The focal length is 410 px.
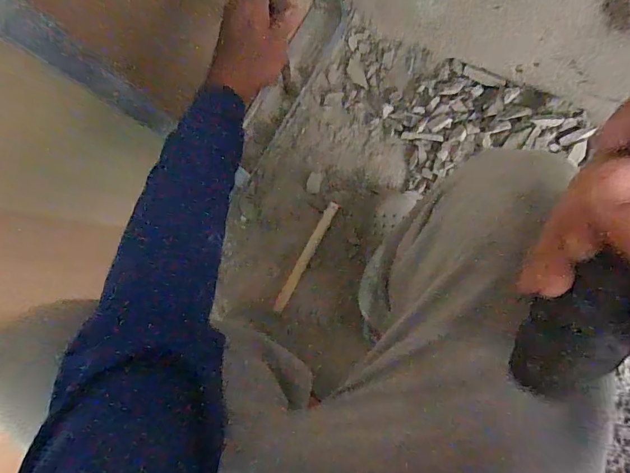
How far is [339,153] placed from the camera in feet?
2.62

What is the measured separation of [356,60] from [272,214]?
0.35 meters

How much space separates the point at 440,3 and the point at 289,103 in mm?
322

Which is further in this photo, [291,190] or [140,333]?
[291,190]

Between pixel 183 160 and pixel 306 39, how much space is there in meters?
0.54

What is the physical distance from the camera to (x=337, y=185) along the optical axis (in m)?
0.80

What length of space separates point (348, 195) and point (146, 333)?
1.800 ft

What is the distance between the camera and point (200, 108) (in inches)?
15.76

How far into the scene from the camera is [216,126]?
0.40 metres

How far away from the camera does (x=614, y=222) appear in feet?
0.51

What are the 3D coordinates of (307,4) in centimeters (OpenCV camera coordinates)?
(-1.3, -43.1, 76.4)

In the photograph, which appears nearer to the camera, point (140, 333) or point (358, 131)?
point (140, 333)

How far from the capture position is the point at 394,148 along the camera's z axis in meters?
0.80

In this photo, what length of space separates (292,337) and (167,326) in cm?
49.4

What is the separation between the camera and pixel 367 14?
31.42 inches

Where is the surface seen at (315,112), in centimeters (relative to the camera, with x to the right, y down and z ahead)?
(0.1, -24.6, 81.5)

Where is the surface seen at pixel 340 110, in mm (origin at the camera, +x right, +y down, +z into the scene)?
(51, -250, 815)

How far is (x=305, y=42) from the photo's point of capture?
81.7 cm

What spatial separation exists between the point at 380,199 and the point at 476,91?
261mm

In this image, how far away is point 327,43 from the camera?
0.82 m
